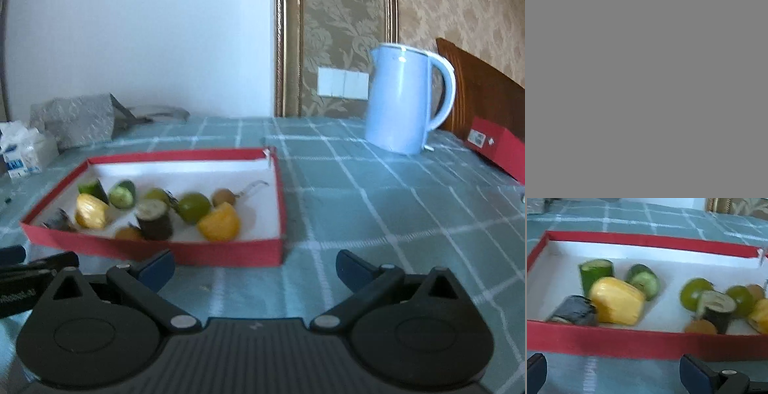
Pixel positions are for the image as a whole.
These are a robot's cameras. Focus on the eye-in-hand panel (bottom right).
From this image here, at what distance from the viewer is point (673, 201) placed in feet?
2.669

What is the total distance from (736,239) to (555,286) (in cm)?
36.9

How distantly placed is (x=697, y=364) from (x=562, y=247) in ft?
0.903

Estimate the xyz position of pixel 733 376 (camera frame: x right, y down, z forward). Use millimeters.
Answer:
(34, 31, 98)

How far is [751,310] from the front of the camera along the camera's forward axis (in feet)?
0.881

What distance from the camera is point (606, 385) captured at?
0.612 ft

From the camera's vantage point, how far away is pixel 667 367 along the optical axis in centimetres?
20.9

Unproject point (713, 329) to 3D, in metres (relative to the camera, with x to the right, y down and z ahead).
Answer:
(0.055, 0.027, 0.217)

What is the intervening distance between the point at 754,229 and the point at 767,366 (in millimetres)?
457

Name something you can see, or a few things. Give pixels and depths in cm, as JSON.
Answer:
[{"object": "red tray", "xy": [653, 342], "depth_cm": 19.8}]

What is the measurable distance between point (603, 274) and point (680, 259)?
0.482 feet

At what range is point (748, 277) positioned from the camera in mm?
357

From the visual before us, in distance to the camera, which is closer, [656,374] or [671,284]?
[656,374]

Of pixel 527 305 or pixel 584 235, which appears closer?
pixel 527 305

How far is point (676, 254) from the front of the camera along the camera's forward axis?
36.5 centimetres

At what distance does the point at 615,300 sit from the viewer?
0.755 ft

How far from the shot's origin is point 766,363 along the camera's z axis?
226 mm

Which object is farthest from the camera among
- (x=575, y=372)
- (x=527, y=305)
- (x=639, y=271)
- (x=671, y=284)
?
(x=671, y=284)
